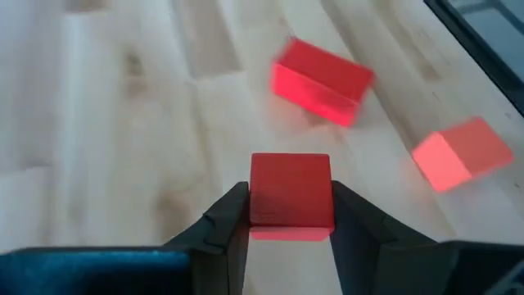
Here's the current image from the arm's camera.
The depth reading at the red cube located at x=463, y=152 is 14.3 cm.
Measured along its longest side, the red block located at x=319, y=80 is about 6.0 cm.
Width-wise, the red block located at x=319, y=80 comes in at 3.9 cm.
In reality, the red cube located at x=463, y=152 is 2.9 cm wide.
